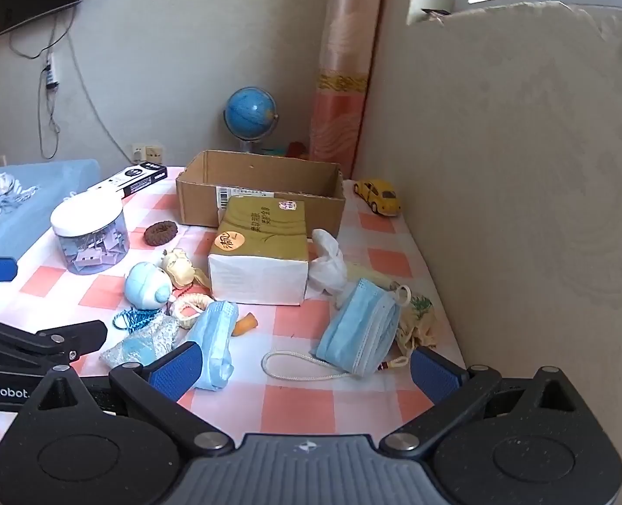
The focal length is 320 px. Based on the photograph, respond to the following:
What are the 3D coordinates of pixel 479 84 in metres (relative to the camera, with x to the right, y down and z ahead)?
(0.203, -0.207, 0.315)

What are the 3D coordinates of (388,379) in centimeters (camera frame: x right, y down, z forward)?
(6.9, 11.2, 26.7)

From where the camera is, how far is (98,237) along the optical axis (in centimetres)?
32.0

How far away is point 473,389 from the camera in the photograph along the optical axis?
0.072m

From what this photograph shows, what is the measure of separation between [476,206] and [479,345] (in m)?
0.151

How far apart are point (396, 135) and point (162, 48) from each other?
1.163m

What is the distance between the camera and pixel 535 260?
224mm

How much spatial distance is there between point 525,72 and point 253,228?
327mm

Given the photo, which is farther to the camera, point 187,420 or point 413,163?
point 413,163

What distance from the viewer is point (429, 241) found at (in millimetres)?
437

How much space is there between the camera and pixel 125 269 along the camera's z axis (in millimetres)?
347

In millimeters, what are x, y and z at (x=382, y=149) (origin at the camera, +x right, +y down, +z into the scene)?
(167, -244, 725)

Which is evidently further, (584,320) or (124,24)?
(124,24)

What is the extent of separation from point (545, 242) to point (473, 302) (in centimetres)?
11.6

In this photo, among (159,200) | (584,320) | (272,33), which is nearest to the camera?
(584,320)

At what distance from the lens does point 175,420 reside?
59 mm

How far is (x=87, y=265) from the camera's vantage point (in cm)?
32.5

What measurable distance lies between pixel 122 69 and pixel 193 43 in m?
0.365

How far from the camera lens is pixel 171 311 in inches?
11.38

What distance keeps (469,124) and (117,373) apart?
1.365 feet

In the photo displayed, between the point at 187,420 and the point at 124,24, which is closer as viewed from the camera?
the point at 187,420

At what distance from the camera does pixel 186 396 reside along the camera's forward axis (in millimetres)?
226

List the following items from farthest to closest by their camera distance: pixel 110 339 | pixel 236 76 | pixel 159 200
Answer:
pixel 236 76, pixel 159 200, pixel 110 339
